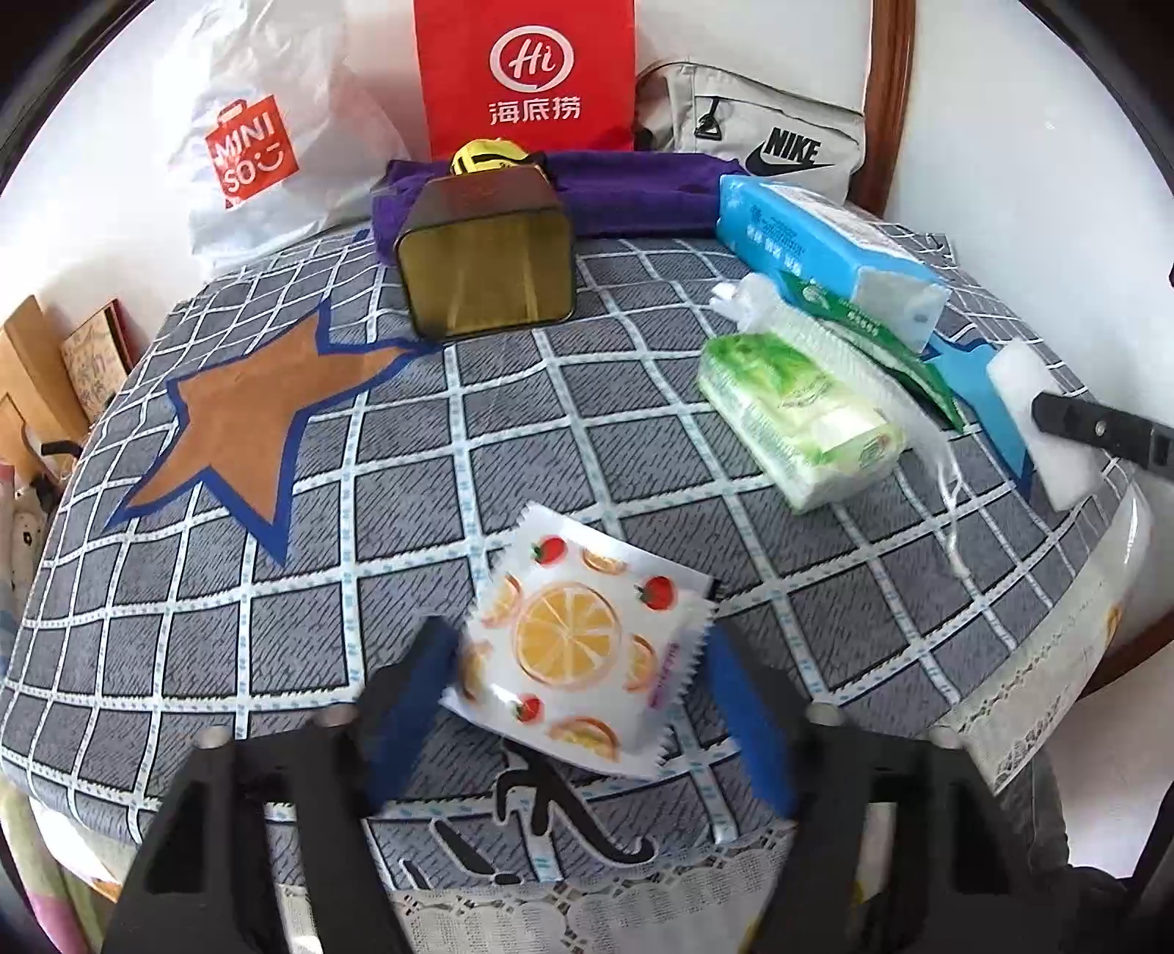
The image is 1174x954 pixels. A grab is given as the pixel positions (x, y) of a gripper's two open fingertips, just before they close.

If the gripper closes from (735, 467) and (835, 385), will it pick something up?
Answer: Yes

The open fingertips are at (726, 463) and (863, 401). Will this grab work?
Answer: Yes

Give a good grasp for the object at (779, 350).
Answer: [[693, 354], [838, 516]]

